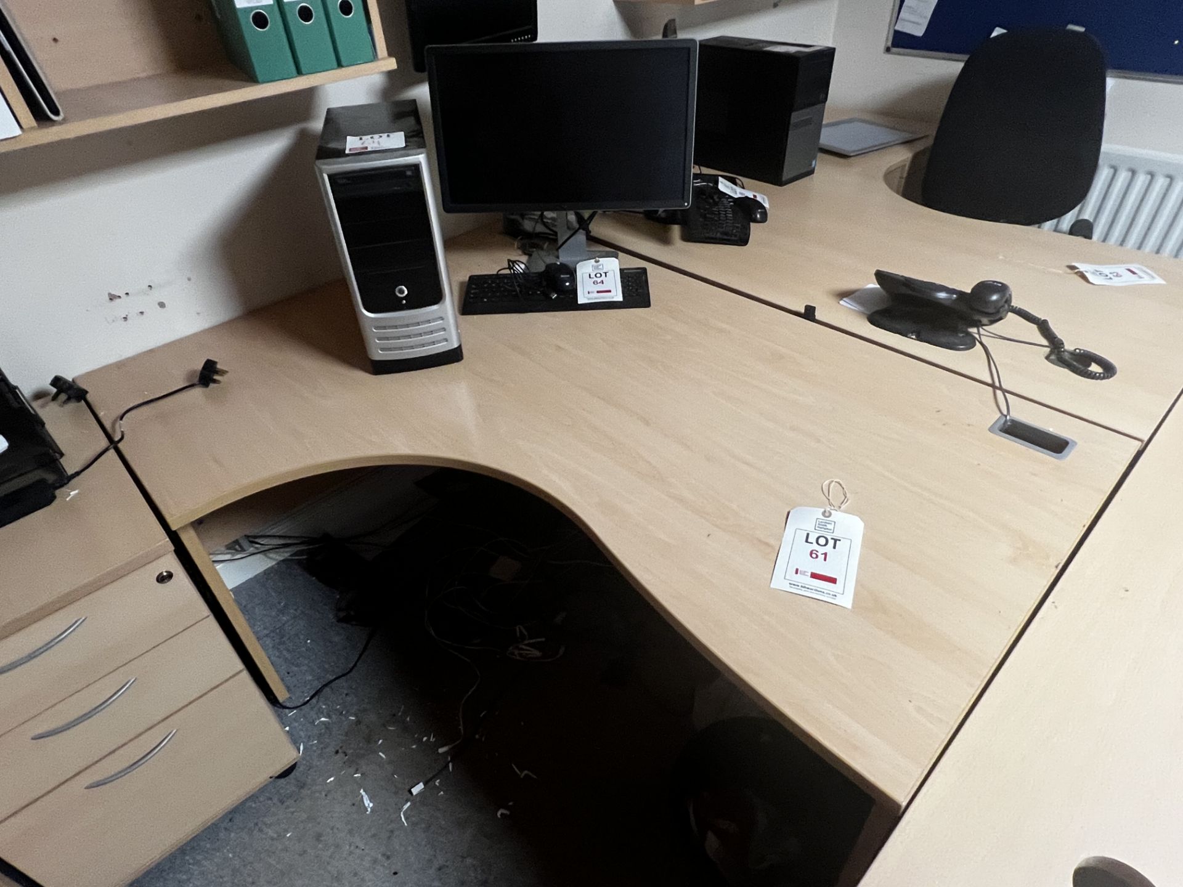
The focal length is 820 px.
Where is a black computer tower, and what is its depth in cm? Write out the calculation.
Position in the image: (389, 234)
Edge pixels: (361, 106), (418, 367)
Size in the image = √((418 − 361)² + (367 − 106)²) = 267 px
True size ≈ 45.1 cm
Depth = focal length × true size ÷ size in the image = 820 × 45.1 ÷ 267 = 138.5 cm
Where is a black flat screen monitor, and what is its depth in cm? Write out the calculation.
Position in the image: (564, 125)
Edge pixels: (437, 128), (692, 123)
Size in the image = √((692 − 437)² + (128 − 123)²) = 255 px
True size ≈ 49.9 cm
Depth = focal length × true size ÷ size in the image = 820 × 49.9 ÷ 255 = 160.5 cm
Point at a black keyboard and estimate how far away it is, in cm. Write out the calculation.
Position in the image: (541, 297)
Edge pixels: (465, 297), (647, 290)
Size in the image = √((647 − 465)² + (297 − 290)²) = 182 px
True size ≈ 37.7 cm
Depth = focal length × true size ÷ size in the image = 820 × 37.7 ÷ 182 = 169.9 cm
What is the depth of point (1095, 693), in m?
0.984
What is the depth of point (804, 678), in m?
0.991
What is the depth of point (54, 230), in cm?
144.2
